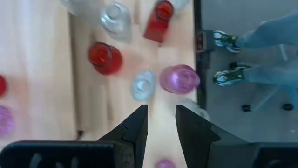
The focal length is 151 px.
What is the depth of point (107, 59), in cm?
27.1
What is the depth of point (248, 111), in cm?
131.1
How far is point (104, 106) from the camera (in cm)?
37.1
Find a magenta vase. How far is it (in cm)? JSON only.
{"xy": [179, 78], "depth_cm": 28.2}
